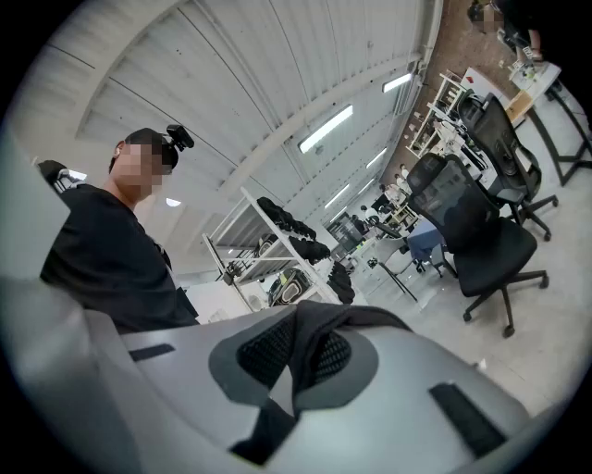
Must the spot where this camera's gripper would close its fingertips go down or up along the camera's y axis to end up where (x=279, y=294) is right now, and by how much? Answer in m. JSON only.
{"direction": "down", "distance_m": 0.417}

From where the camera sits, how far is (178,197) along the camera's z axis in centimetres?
135.9

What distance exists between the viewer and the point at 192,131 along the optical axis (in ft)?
3.577

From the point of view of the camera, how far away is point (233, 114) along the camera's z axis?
1244 millimetres

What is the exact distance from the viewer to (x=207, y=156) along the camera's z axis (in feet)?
4.810

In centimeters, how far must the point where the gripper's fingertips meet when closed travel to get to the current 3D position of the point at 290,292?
104.4

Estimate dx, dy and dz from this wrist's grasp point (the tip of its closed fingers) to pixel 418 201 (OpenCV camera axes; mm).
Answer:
(967, -338, 798)

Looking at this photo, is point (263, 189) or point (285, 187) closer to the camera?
point (263, 189)

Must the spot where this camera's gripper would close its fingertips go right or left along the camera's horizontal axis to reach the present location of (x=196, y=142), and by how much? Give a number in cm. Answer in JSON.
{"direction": "left", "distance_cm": 117.2}

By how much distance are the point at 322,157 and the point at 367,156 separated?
3.088m

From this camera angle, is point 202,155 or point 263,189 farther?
point 263,189

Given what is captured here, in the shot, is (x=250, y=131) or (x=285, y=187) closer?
(x=250, y=131)

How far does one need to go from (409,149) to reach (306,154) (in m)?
4.262

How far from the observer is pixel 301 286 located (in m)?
1.087

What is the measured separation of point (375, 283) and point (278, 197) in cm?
304.9

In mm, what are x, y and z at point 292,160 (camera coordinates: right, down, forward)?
(-125, -1536, 2614)

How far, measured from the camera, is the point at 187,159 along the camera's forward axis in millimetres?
1292

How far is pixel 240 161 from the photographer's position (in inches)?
73.78

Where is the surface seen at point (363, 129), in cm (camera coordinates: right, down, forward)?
(182.9, -307.6, 321.0)

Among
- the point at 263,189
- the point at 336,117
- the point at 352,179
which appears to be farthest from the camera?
the point at 352,179

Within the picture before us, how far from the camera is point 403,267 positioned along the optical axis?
1407mm

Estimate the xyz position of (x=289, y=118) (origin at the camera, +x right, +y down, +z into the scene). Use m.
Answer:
(-0.152, -1.801, 1.765)

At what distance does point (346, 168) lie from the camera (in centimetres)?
463.7

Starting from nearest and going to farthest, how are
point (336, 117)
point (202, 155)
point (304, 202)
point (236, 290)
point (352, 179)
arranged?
1. point (236, 290)
2. point (202, 155)
3. point (336, 117)
4. point (304, 202)
5. point (352, 179)

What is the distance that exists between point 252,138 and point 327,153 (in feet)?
7.070

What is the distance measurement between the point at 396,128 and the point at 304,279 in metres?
6.668

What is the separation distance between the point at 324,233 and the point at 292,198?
257.1 centimetres
